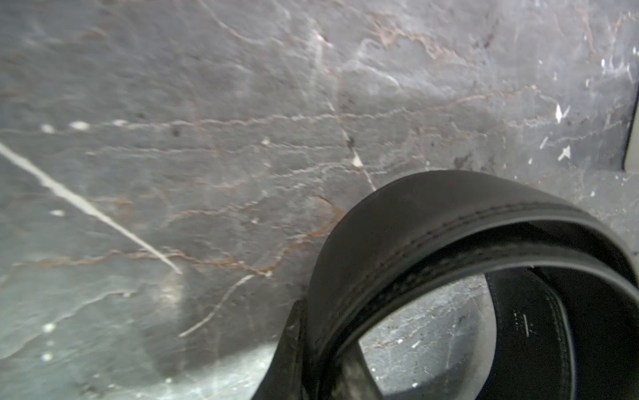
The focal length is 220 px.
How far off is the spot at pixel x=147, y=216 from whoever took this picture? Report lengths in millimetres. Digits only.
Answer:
70
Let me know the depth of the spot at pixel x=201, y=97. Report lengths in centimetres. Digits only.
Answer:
6.9
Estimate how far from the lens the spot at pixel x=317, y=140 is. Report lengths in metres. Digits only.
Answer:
0.082
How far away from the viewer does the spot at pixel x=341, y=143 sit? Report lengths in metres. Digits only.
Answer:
0.085
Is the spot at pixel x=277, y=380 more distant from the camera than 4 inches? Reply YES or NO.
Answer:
NO
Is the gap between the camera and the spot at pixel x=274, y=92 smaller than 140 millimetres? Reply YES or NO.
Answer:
YES
